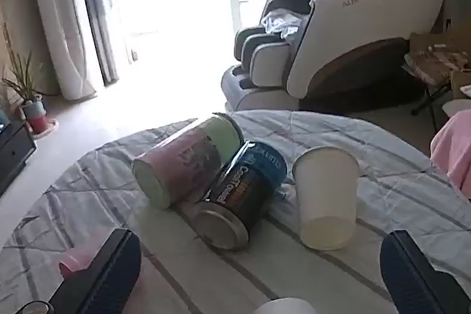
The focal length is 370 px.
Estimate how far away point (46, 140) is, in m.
2.066
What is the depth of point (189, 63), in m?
2.934
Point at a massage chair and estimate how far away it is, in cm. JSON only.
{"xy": [357, 27], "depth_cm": 171.3}
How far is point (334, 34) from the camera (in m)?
1.698
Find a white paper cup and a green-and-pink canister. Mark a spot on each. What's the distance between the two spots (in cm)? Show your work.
White paper cup: at (326, 196), depth ≈ 34.1 cm
Green-and-pink canister: at (187, 166), depth ≈ 40.9 cm
Difference in the image plane ≈ 14.4 cm
Depth difference = 40.9 − 34.1 = 6.8 cm
Total distance = √(difference in the image plane² + depth difference²) = √(14.4² + 6.8²) = 15.9 cm
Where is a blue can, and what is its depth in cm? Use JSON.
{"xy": [242, 202], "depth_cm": 34.4}
